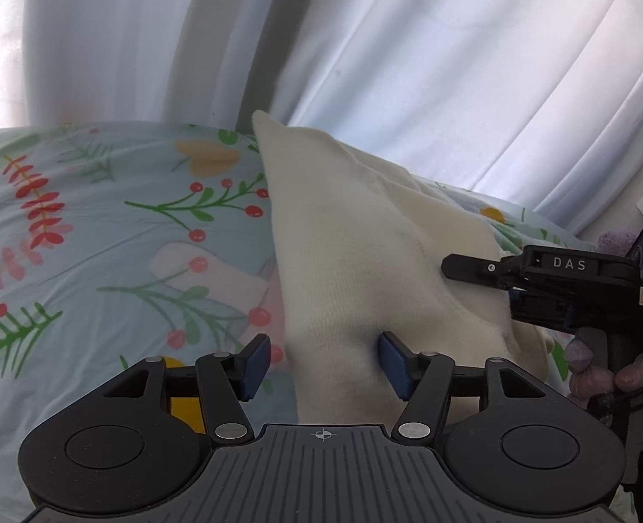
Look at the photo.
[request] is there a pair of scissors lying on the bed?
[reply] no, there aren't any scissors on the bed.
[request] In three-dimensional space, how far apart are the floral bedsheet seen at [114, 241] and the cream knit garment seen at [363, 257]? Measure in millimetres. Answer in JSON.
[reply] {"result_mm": 163}
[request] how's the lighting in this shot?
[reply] it's soft daylight coming through the pale curtains at the back.
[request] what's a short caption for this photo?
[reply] cream knit fabric on a floral bedsheet
